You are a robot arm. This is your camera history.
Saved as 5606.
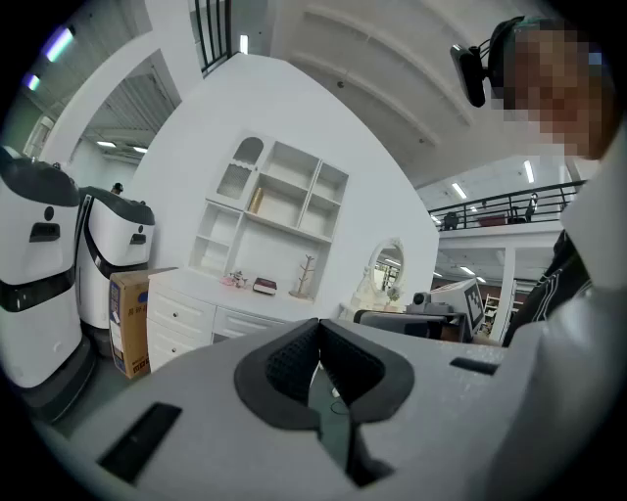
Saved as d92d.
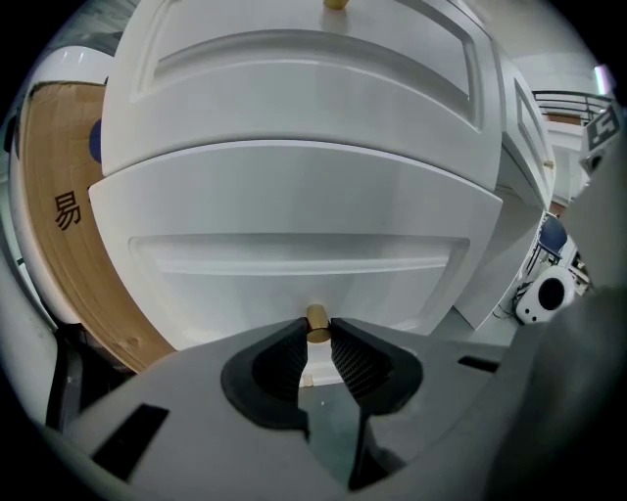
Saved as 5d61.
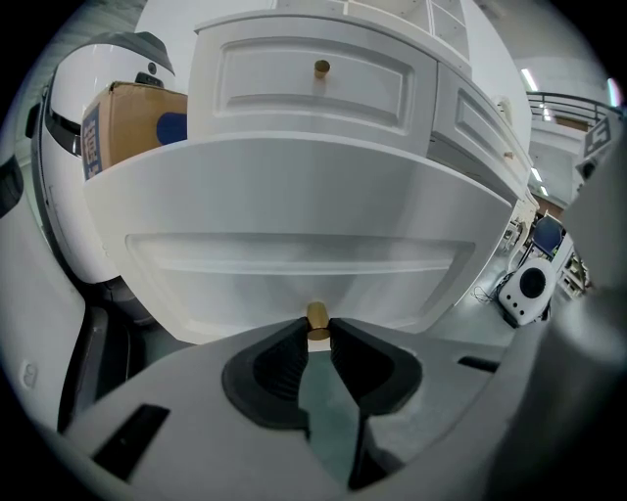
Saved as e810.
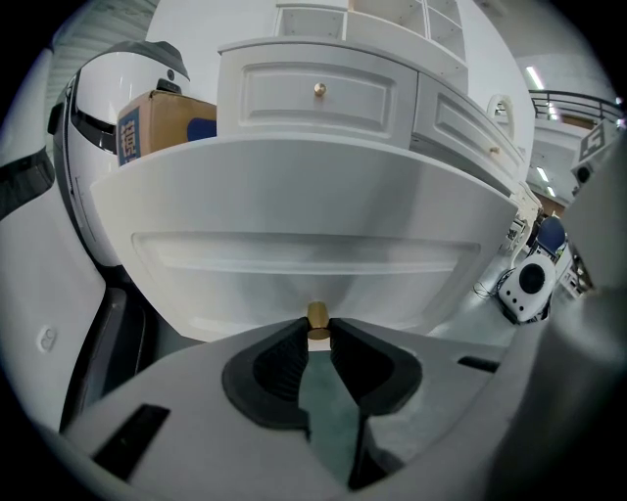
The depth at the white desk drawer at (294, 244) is 0.1 meters.
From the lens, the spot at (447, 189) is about 0.1 meters away.
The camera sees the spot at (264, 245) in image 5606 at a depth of 1.2 meters.
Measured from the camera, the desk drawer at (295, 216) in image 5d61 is 0.1 meters away.
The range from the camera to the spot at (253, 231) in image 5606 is 1.2 meters.
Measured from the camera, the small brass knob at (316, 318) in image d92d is 0.1 meters away.
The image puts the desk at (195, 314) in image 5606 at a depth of 0.6 meters.
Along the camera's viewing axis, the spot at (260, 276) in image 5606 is 1.2 meters out.
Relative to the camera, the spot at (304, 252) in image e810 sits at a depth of 0.1 meters.
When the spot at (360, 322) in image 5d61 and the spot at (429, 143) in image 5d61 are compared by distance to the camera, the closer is the spot at (360, 322) in image 5d61.
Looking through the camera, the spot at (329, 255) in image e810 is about 0.1 meters away.
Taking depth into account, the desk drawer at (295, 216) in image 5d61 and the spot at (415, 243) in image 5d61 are 0.1 meters apart.
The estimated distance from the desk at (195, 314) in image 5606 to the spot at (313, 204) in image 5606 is 1.2 meters.
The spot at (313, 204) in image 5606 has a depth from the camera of 1.3 meters.
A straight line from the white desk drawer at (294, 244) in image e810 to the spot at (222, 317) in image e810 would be 0.1 meters long.
